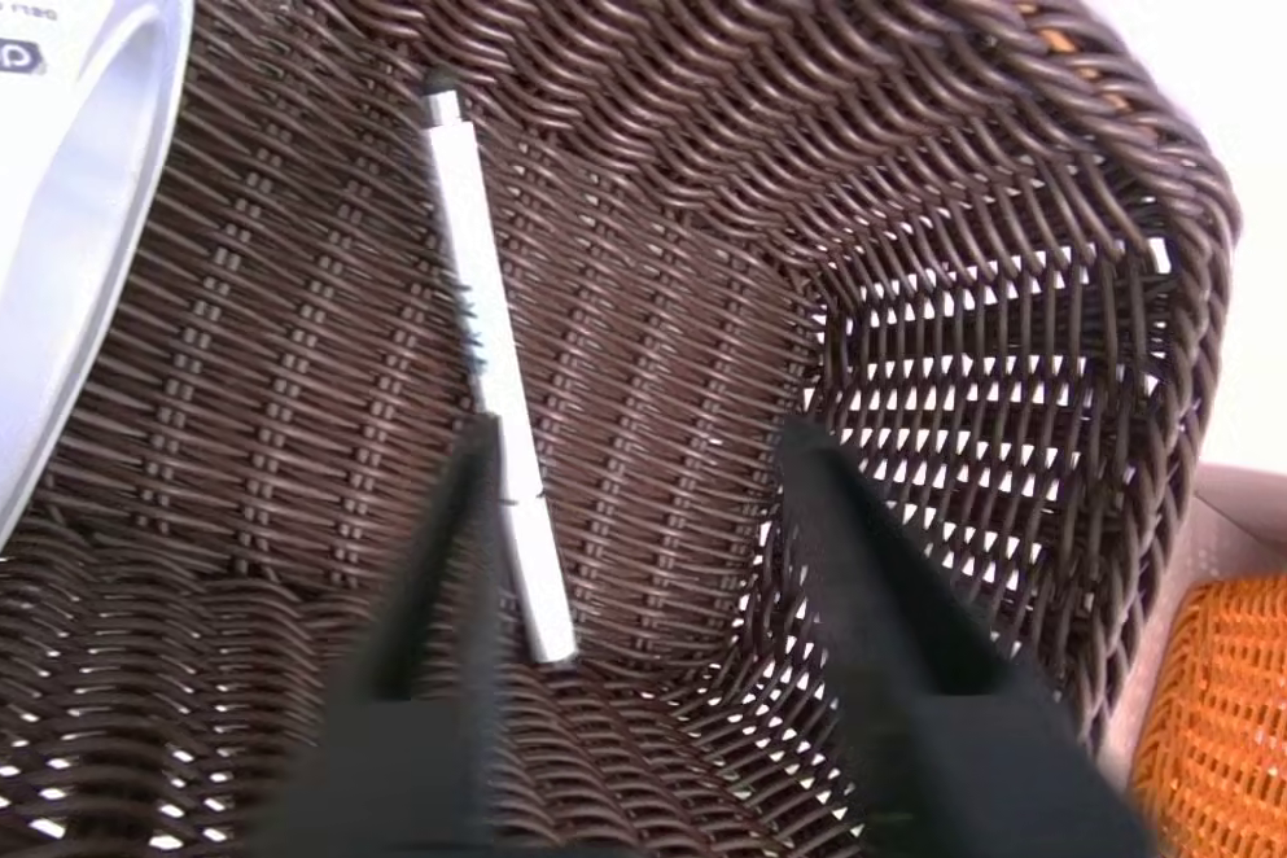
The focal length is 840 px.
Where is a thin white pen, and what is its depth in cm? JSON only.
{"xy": [498, 377], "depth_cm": 20.8}
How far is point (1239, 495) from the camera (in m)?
0.358
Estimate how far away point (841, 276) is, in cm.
25.1
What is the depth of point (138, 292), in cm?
17.8
